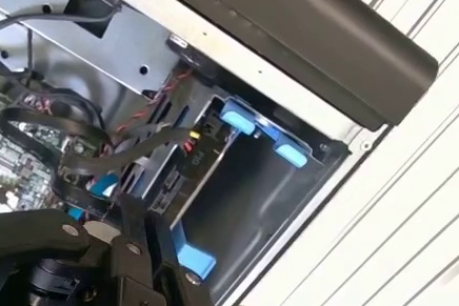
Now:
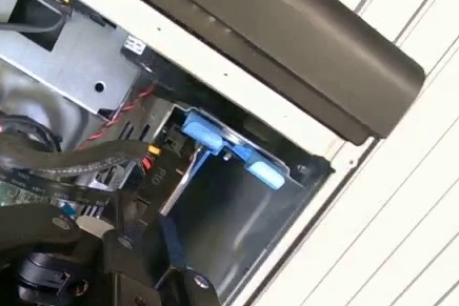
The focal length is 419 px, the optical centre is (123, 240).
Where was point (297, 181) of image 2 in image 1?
[318, 160]
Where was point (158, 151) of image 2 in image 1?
[198, 136]
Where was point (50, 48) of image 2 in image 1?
[100, 36]
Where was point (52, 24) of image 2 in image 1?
[103, 15]
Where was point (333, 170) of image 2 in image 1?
[350, 152]
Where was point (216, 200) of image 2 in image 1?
[244, 170]
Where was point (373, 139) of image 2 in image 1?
[387, 126]
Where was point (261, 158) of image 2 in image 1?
[287, 140]
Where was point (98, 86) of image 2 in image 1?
[142, 69]
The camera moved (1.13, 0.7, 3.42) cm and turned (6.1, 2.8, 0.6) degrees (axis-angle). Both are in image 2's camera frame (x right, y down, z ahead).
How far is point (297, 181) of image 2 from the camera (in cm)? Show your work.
Same point in image 1: (318, 160)
Lens distortion: small
Without the rotation = (318, 160) rotated by (-6.1, -2.8, -0.6) degrees = (290, 205)
Shift in y = 205 - 181 = 24 px
Pixels from centre = 205 - 240 = -35 px
Depth = (focal length × move down - pixels from centre × move ahead) / shift = (419 × 0.7 - (-35) × 3.42) / 24 = (293.3 - (-119.7)) / 24 = 413 / 24 = 17.2 cm
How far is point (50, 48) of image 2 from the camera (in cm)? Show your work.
Same point in image 1: (100, 36)
Lens distortion: small
Without the rotation = (100, 36) rotated by (-6.1, -2.8, -0.6) degrees = (79, 88)
Shift in y = 88 - 48 = 40 px
Pixels from centre = 88 - 240 = -152 px
Depth = (focal length × move down - pixels from centre × move ahead) / shift = (419 × 0.7 - (-152) × 3.42) / 40 = (293.3 - (-519.84)) / 40 = 813.14 / 40 = 20.3 cm
